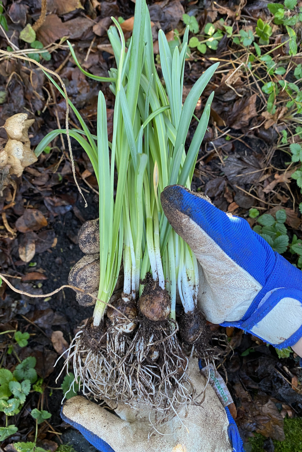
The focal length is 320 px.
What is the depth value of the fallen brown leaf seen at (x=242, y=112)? 13.7 inches.
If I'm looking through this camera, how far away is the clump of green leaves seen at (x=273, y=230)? 13.1 inches.
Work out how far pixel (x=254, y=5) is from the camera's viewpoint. 13.9 inches.
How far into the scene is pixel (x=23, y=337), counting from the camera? 13.7 inches.
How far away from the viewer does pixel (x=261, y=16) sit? 13.9 inches.
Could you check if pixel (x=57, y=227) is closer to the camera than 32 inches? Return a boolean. True
